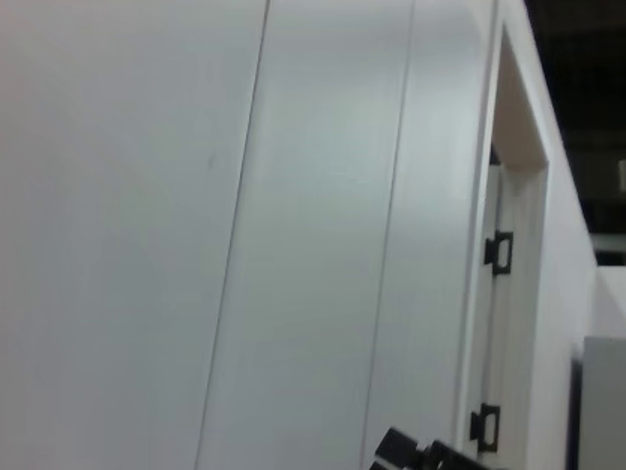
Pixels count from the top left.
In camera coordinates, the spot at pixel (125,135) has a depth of 0.538 metres.
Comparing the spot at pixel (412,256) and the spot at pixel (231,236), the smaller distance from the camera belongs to the spot at pixel (231,236).
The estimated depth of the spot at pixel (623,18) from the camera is 3.210 metres.
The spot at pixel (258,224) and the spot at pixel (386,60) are 0.322 metres apart.
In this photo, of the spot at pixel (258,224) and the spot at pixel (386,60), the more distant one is the spot at pixel (386,60).
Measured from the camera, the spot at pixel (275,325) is 0.732 metres away.
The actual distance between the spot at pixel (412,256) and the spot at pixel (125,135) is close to 0.564 metres.
